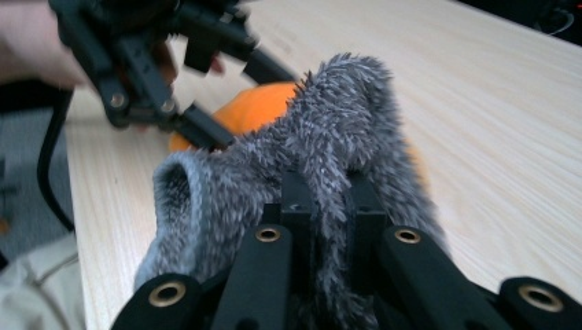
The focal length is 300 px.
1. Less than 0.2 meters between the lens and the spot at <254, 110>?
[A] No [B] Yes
B
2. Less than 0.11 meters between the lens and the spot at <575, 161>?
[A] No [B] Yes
A
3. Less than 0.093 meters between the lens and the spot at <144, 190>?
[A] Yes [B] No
B
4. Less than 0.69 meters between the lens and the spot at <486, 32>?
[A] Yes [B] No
A
